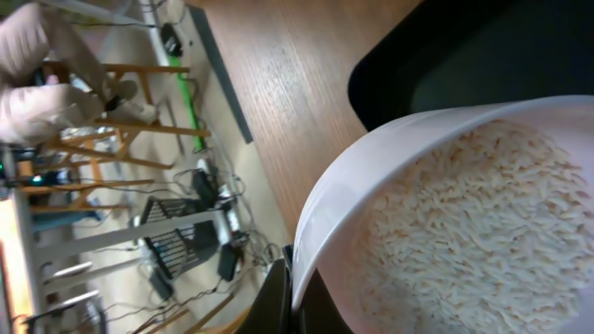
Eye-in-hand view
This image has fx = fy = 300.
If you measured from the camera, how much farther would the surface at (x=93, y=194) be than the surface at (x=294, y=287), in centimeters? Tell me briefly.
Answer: Just about 235.2 cm.
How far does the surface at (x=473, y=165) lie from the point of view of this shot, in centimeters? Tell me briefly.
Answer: 11.2 cm or so.
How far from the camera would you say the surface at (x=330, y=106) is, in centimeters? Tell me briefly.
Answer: Around 28.8 cm.
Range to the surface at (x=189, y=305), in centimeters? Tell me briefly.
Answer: About 199.6 cm from the camera.
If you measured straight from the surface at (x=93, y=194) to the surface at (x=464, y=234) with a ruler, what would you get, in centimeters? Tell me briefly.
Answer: They're about 288.9 cm apart.
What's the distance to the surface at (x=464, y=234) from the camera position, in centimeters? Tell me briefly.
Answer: Looks like 11.8 cm.
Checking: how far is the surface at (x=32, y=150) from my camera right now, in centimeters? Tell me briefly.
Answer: It's about 122.0 cm away.
